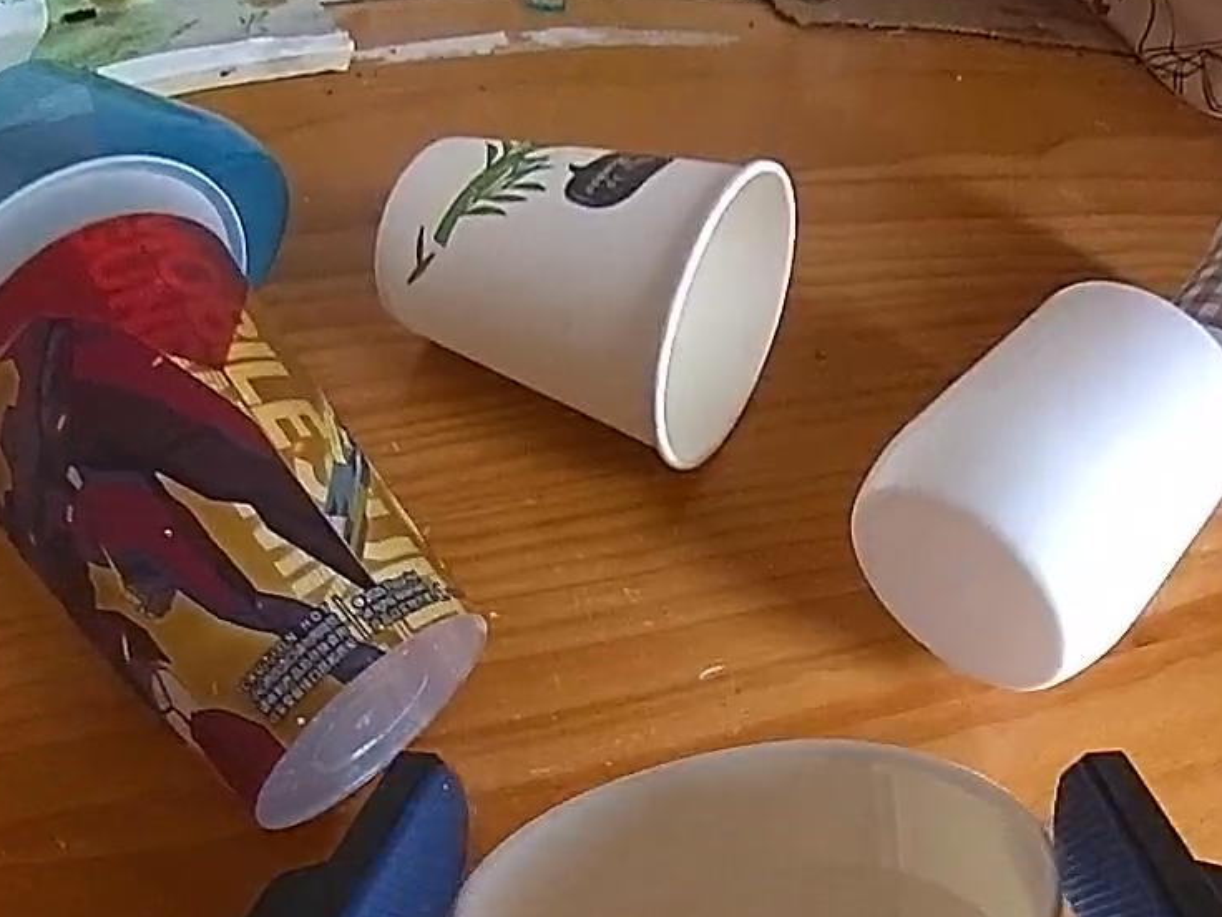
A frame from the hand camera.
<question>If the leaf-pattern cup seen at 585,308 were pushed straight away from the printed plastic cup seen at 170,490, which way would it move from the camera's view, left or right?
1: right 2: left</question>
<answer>1</answer>
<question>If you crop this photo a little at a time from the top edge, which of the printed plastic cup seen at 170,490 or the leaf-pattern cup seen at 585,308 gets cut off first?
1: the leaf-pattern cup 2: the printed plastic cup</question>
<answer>1</answer>
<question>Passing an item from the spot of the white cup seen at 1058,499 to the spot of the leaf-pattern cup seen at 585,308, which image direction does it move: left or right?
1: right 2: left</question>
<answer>2</answer>
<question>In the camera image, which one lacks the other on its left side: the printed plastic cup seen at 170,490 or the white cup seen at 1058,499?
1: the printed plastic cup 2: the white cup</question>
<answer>1</answer>
